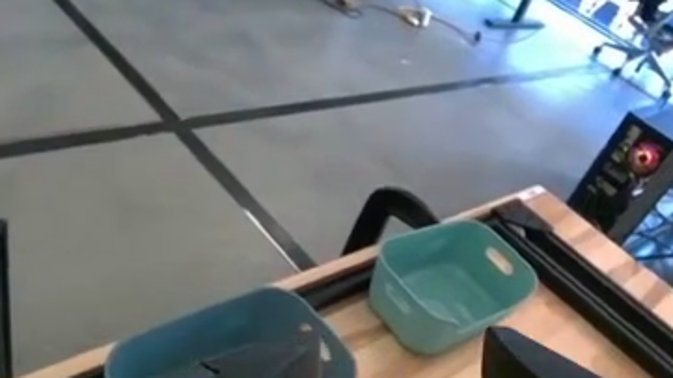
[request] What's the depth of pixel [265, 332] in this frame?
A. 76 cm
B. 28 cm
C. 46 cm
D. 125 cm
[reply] C
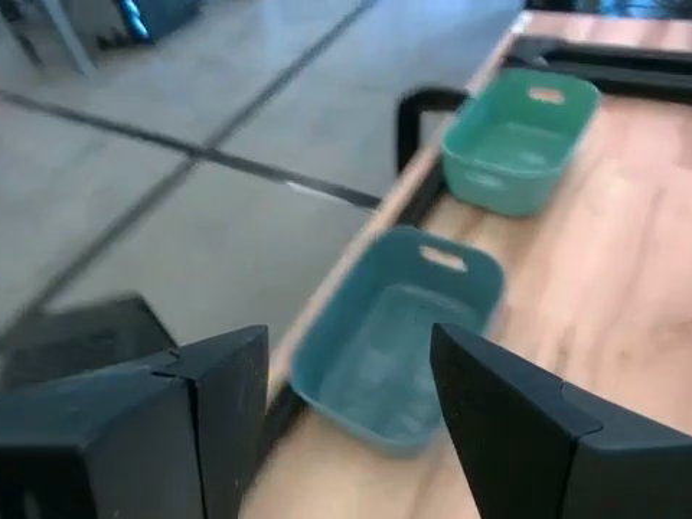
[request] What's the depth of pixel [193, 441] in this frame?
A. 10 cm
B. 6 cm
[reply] B
